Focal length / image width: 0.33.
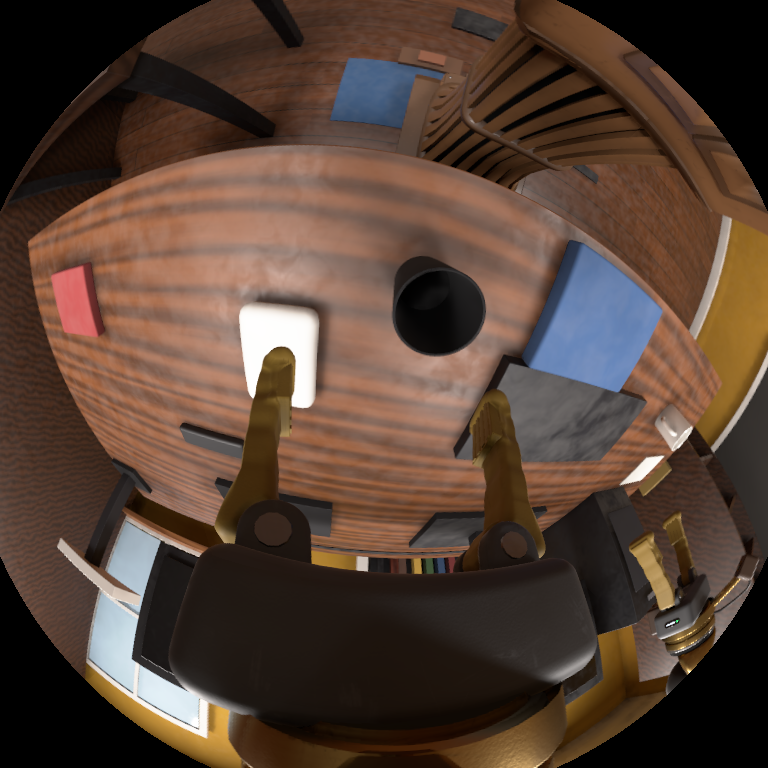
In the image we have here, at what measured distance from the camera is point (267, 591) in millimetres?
28

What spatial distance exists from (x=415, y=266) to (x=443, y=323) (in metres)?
0.061

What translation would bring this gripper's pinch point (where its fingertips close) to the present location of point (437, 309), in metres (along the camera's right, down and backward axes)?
(0.049, -0.076, -0.101)

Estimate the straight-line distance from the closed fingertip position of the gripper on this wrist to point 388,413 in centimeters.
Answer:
20.9

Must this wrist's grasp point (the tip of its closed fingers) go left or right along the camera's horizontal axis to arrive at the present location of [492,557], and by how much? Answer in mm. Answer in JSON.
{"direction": "right", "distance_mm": 25}

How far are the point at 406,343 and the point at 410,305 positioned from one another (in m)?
0.082

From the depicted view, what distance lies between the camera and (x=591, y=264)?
0.183 metres

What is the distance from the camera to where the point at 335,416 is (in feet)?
1.132

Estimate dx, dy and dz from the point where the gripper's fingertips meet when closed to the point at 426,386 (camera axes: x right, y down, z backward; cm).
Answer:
(5.0, 0.0, -17.9)

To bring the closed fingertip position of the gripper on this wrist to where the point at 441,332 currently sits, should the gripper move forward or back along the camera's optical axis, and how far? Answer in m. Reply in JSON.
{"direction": "forward", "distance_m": 0.070}

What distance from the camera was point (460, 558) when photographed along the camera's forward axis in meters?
0.067

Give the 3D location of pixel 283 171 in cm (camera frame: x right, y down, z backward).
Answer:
(-9.3, -19.7, -16.4)

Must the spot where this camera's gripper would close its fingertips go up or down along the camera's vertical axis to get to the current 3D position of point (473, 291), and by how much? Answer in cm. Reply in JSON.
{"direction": "up", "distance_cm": 7.0}

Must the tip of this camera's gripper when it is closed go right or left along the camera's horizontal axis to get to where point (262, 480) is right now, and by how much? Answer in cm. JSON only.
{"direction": "left", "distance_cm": 3.7}

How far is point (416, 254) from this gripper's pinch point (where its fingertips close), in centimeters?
15.4

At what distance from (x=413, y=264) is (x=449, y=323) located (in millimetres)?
59

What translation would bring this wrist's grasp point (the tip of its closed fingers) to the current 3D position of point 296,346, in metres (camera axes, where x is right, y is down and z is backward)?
(-0.092, -0.041, -0.110)

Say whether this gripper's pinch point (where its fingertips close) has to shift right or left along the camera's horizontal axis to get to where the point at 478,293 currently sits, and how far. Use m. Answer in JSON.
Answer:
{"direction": "right", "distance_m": 0.061}

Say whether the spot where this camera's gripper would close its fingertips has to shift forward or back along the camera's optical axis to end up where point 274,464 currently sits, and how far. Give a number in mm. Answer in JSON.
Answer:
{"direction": "back", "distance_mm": 66}

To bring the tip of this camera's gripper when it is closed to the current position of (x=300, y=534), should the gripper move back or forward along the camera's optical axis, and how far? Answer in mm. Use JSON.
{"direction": "back", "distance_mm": 87}
